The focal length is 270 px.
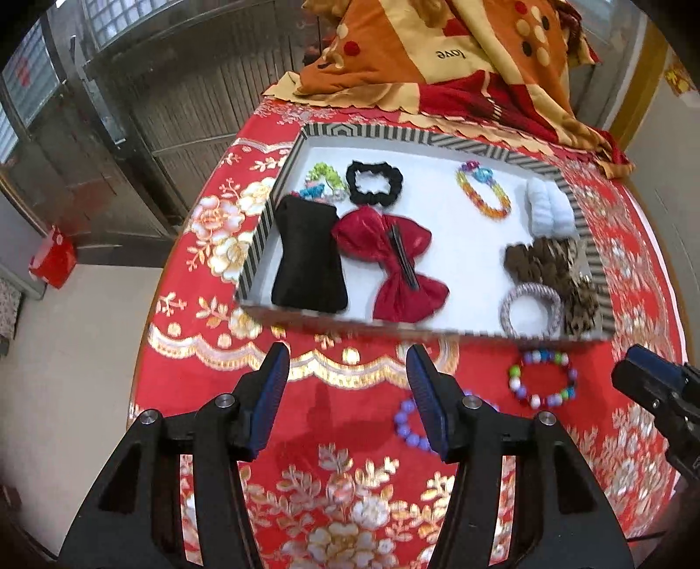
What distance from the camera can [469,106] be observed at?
33.0cm

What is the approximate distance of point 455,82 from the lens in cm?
34.3

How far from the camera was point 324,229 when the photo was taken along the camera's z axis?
203mm

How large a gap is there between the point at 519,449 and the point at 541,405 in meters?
0.15

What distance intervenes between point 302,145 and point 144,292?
1.36 m

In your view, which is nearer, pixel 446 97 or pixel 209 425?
pixel 209 425

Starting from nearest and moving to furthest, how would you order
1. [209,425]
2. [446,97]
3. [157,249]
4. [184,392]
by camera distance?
[209,425] → [184,392] → [446,97] → [157,249]

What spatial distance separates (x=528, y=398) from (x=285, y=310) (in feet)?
0.64

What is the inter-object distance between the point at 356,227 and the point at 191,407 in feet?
0.65

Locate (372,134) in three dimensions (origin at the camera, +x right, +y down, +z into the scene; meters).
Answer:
(0.030, -0.175, 0.275)

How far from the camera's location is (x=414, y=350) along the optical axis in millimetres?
112

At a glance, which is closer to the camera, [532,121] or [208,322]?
[208,322]

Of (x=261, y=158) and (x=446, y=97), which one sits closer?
(x=261, y=158)

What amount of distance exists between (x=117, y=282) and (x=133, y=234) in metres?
0.33

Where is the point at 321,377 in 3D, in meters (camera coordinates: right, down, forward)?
(-0.018, 0.066, 0.187)

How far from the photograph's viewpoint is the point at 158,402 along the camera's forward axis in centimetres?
16.9

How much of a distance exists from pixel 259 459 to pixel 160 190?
1195 mm

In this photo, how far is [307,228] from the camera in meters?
0.19

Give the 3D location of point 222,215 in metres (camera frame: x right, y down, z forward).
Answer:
(-0.130, -0.074, 0.253)

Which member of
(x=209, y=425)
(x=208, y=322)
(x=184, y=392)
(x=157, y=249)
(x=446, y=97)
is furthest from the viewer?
(x=157, y=249)

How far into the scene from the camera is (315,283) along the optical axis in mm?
179

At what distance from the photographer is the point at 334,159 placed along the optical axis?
0.29m

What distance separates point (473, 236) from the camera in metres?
0.24
